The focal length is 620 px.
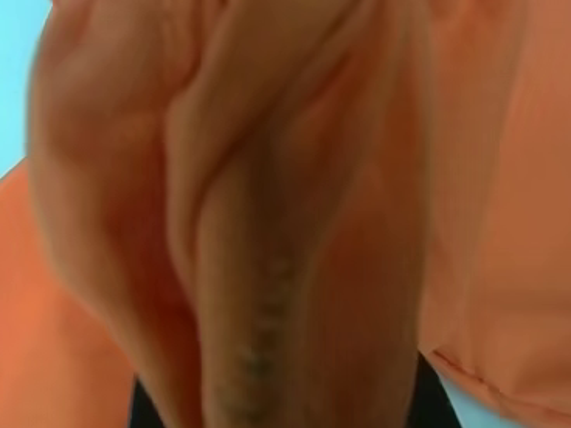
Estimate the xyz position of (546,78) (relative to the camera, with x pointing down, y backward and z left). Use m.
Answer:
(-0.030, -0.144, -0.057)

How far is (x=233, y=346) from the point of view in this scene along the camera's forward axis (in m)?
0.066

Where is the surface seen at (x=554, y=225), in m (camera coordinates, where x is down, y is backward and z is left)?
(0.003, -0.138, -0.056)

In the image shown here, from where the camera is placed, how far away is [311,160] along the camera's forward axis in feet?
0.221

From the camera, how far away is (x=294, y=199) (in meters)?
0.067

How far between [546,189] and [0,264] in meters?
0.120

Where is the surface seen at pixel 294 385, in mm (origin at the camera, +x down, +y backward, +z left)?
(19, -68, -1)

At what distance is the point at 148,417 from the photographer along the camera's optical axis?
7.3 centimetres

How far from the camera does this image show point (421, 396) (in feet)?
0.249

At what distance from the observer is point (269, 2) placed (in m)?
0.065

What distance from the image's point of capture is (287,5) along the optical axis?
6.5 cm

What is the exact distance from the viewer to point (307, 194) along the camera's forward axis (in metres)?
0.067

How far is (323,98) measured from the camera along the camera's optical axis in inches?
2.65
